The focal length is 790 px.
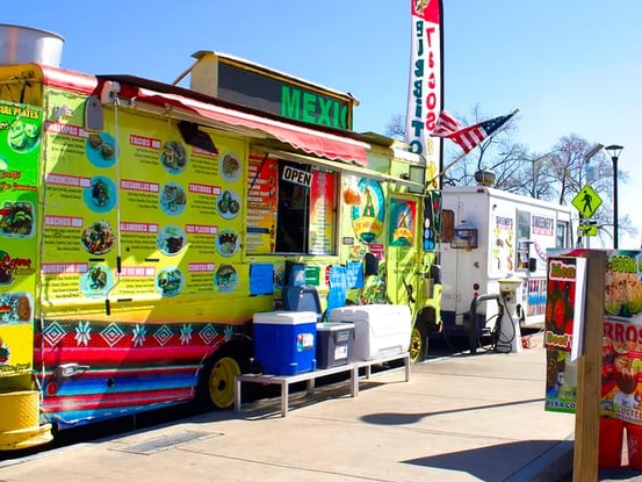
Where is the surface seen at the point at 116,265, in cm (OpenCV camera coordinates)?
(-170, 20, 665)

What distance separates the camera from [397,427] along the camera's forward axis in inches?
279

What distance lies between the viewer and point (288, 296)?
8.41 meters

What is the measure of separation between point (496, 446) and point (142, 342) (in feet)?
10.2

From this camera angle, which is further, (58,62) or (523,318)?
(523,318)

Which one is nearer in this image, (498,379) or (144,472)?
(144,472)

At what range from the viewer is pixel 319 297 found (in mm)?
9050

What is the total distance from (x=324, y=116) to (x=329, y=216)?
1529mm

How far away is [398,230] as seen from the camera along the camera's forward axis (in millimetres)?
10833

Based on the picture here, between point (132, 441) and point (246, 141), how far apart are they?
10.5 feet

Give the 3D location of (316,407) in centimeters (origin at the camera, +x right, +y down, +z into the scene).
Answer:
(-5, 168, 805)

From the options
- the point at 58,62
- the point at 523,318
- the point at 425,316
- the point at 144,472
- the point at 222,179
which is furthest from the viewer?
the point at 523,318

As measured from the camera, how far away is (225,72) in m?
8.48

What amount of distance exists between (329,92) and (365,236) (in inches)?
75.8

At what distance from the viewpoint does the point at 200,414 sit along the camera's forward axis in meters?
7.67

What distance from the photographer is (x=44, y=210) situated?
19.8 ft

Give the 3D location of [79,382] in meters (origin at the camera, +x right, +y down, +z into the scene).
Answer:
(-1.91, 1.12, 6.32)

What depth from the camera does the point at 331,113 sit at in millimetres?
10349

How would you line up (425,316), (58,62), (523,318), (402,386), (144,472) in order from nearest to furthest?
(144,472)
(58,62)
(402,386)
(425,316)
(523,318)

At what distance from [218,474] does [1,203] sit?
245cm

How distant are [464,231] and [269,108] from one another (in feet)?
18.5

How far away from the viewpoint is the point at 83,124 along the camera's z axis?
6353mm

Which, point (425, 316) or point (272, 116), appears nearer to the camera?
point (272, 116)
